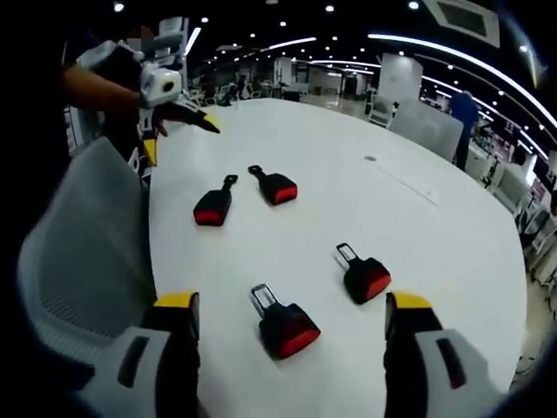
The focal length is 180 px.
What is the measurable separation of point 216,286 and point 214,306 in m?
0.027

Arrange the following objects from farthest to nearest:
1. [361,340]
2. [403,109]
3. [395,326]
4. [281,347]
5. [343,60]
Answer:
1. [343,60]
2. [403,109]
3. [361,340]
4. [281,347]
5. [395,326]

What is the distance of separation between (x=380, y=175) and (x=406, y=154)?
0.323 meters

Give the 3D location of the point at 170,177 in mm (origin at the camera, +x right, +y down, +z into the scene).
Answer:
(-294, -95, 400)

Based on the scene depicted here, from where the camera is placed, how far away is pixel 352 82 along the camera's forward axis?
14.591 feet

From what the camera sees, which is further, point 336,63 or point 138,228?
point 336,63

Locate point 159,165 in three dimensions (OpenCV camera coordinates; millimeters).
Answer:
(-387, -152, 460)

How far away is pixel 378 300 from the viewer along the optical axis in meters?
0.193

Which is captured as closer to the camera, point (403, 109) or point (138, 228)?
point (138, 228)

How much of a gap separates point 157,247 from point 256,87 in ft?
18.496

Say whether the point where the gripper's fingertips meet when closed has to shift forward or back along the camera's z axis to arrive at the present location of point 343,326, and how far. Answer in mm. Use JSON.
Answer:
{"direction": "forward", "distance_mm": 46}

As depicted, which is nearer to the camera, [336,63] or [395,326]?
[395,326]

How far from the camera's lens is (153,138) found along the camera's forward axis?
0.752 ft

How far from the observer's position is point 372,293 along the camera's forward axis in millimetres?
183

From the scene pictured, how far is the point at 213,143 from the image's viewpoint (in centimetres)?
56.8

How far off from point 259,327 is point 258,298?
0.137 ft

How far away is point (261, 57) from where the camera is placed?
427.8 cm

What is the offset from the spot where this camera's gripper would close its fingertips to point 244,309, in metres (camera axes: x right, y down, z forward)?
(-0.050, 0.047, 0.061)

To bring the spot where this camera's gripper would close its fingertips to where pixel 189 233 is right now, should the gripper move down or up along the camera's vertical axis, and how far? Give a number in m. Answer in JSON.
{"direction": "up", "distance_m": 0.030}

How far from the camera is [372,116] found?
2.349m

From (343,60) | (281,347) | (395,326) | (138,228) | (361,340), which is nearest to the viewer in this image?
(395,326)

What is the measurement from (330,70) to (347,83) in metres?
0.715

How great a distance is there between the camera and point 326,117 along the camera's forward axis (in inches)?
36.65

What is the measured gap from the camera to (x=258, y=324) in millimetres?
174

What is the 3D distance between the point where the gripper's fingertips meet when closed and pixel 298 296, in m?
0.084

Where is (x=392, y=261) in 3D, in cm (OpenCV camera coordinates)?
(16.3, 7.2, 23.7)

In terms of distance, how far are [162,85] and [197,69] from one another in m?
6.528
